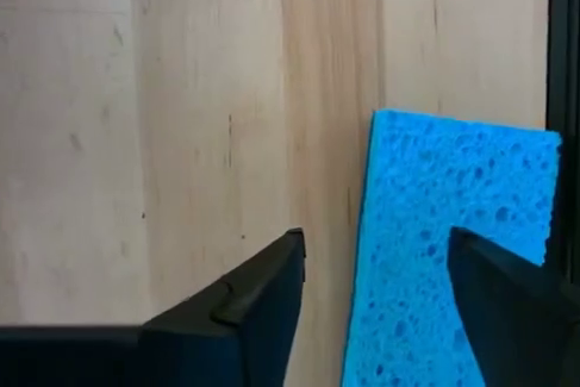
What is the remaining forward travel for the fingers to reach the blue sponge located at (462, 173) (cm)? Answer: 1 centimeter
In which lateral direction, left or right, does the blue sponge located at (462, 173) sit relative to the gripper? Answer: right
